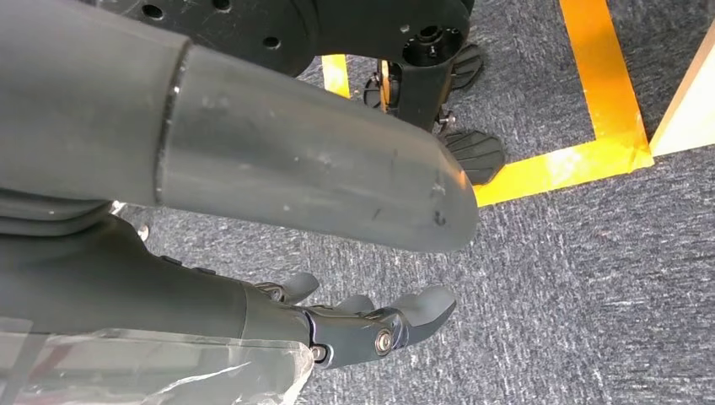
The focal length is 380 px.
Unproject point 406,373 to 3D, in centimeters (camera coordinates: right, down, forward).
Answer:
(8.2, 29.1, 63.5)

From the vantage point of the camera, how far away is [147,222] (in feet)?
3.48

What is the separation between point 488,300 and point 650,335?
20.6cm

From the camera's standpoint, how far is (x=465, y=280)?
61.8 centimetres

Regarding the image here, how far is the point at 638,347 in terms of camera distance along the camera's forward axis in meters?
0.49

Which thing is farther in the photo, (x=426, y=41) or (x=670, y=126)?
(x=670, y=126)

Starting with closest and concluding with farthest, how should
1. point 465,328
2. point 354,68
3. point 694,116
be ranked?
point 694,116, point 465,328, point 354,68

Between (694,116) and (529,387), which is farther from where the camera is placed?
(529,387)

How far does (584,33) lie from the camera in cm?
59.5

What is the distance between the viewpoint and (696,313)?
46.5cm

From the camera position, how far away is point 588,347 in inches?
20.30

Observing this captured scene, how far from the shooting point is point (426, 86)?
0.36 meters

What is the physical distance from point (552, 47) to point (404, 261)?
43.5cm

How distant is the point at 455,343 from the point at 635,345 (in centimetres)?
24.0

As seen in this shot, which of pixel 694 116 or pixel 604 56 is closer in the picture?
pixel 694 116

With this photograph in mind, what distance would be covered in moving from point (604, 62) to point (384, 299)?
1.705ft

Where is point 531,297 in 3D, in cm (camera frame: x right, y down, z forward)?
(26.1, 14.5, 56.4)

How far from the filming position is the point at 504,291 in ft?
1.92

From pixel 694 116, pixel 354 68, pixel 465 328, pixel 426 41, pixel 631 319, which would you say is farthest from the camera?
pixel 354 68

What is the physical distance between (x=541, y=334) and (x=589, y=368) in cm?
6.9

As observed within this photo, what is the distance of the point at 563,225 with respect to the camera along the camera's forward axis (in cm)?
56.0

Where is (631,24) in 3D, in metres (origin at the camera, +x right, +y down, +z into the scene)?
(0.411, -0.265, 0.563)

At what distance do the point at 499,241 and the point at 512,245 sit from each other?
0.065 feet
